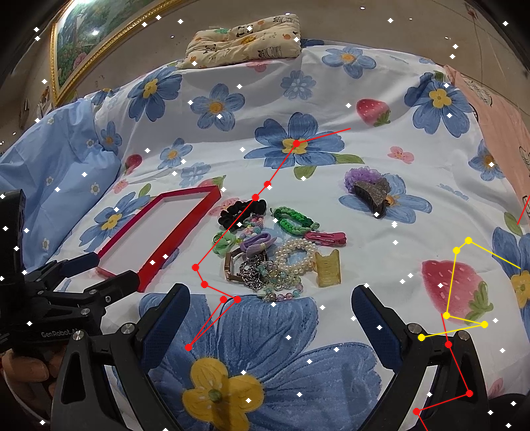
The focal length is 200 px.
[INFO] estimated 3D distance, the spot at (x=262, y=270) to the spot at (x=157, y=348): 18.2cm
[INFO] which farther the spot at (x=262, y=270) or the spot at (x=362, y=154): the spot at (x=362, y=154)
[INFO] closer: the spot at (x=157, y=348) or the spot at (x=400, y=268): the spot at (x=157, y=348)
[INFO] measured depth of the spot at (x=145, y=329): 6.7cm
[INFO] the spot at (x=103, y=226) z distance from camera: 48.0cm
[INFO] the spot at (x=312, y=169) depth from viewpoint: 44.4cm
